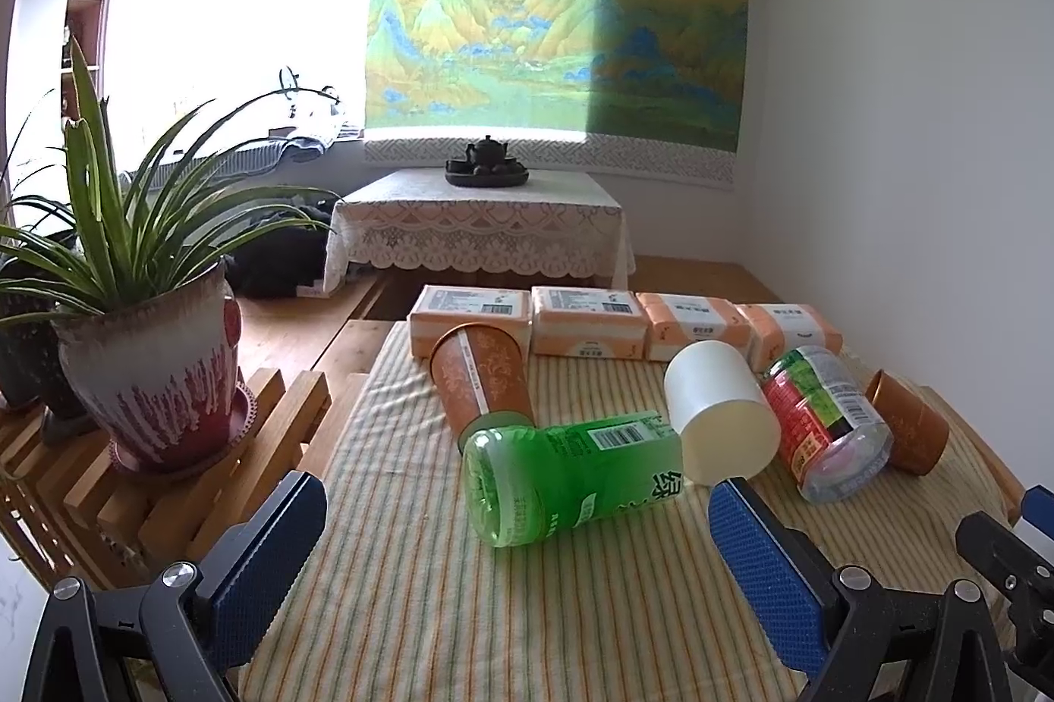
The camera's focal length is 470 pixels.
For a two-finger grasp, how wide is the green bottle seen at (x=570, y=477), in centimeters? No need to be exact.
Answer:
roughly 6 cm
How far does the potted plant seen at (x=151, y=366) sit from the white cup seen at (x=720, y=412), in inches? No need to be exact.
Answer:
I'd say 14 in.
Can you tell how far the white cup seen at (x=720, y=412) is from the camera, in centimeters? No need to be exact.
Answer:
About 27 cm.
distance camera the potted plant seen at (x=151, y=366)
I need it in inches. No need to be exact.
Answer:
9 in or so.
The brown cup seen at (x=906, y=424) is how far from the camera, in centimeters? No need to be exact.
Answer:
I'd estimate 27 cm.
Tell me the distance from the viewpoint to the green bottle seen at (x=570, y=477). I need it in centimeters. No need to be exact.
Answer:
Roughly 23 cm from the viewpoint.
